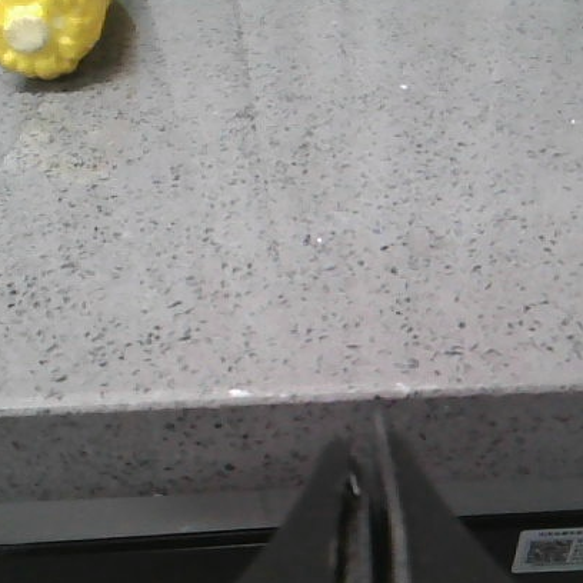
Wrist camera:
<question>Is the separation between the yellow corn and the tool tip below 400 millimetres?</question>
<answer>yes</answer>
